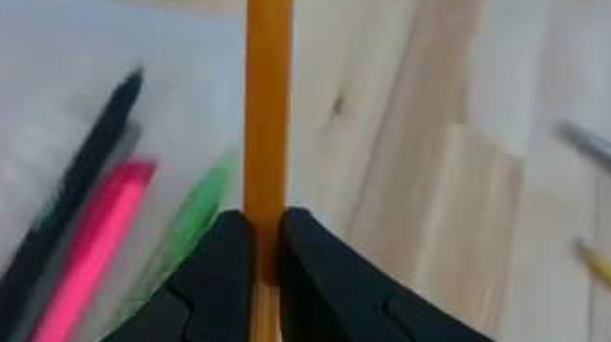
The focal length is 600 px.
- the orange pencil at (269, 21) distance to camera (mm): 92
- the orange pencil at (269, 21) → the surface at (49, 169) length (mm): 158
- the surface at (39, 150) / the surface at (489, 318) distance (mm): 204
